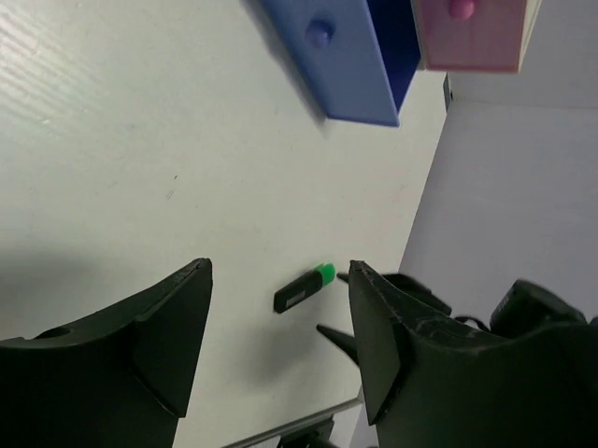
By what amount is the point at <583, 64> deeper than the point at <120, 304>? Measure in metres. Around 0.566 meters
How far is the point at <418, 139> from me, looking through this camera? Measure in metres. Around 0.684 meters
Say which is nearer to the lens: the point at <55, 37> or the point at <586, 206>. The point at <55, 37>
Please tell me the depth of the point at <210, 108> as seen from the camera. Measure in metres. Around 0.247 meters
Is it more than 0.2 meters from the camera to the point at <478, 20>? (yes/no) Yes
